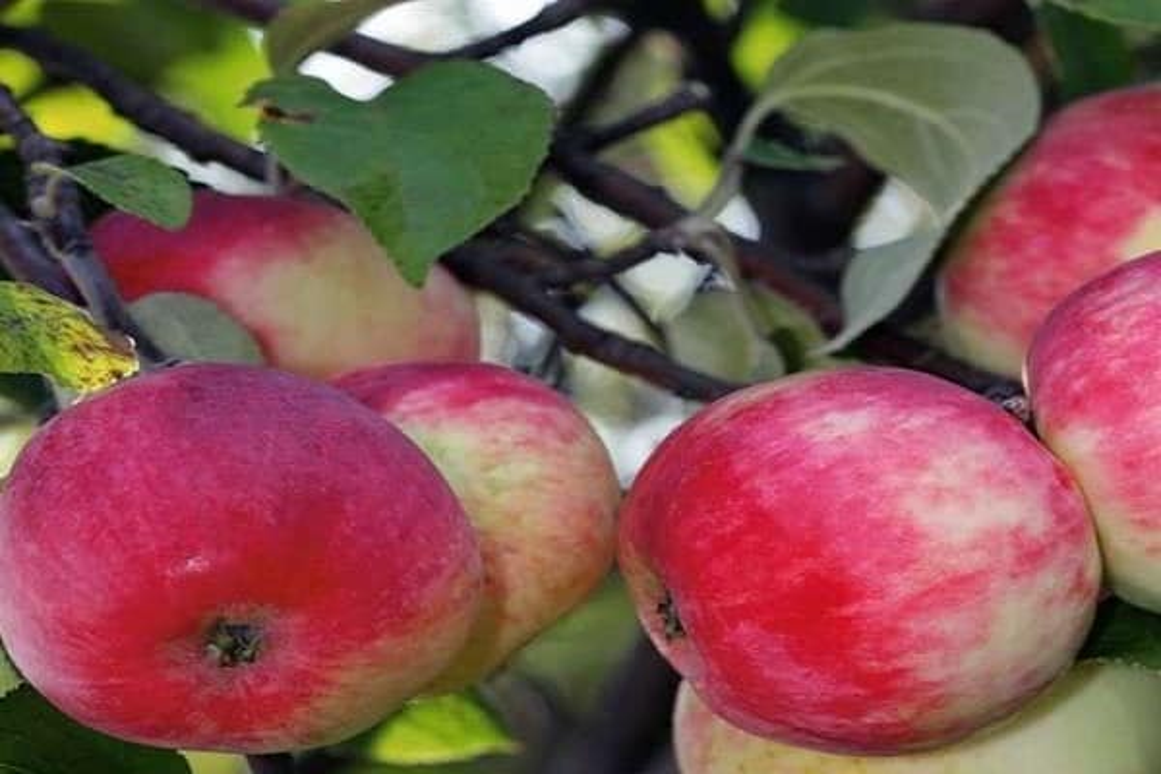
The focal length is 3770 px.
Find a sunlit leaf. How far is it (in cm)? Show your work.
Pixel: (413, 151)
Edge pixels: (266, 140), (540, 159)
Apparent span = √((540 - 266)² + (159 - 140)²) = 275 px
Real span ≈ 4.4 cm
Depth = focal length × real span / apparent span = 3770 × 4.4 / 275 = 60.3 cm
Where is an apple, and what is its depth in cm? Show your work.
Pixel: (860, 562)
Edge pixels: (624, 535), (1096, 585)
Apparent span = √((1096 - 624)² + (585 - 535)²) = 475 px
Real span ≈ 7.0 cm
Depth = focal length × real span / apparent span = 3770 × 7.0 / 475 = 55.6 cm
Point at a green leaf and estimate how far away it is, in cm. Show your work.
Pixel: (908, 128)
Edge pixels: (850, 341), (923, 24)
Apparent span = √((923 - 850)² + (341 - 24)²) = 325 px
Real span ≈ 6.0 cm
Depth = focal length × real span / apparent span = 3770 × 6.0 / 325 = 69.6 cm
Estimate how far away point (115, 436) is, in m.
0.531
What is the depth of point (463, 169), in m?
0.600
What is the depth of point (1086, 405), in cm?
56.7
